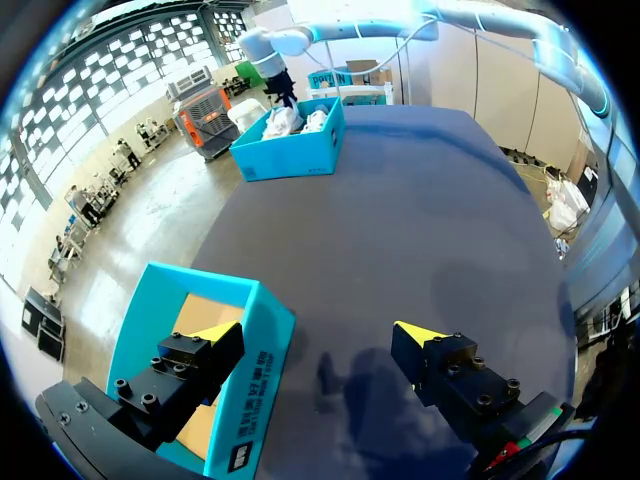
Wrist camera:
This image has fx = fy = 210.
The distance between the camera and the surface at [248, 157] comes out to 22.8 in.
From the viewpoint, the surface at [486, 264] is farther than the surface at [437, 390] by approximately 10.6 in.
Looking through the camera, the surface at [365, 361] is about 11.4 in away.
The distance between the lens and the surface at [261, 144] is 21.0 in.
